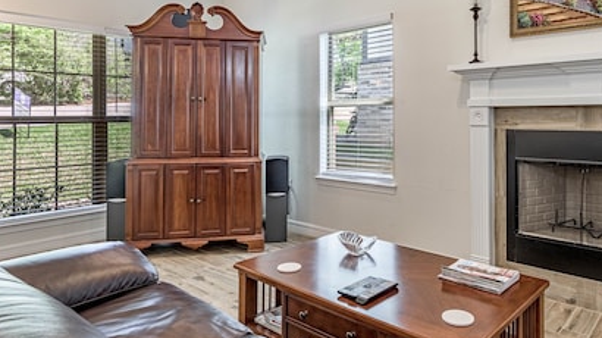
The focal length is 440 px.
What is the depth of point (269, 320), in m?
2.113
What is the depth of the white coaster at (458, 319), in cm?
158.9
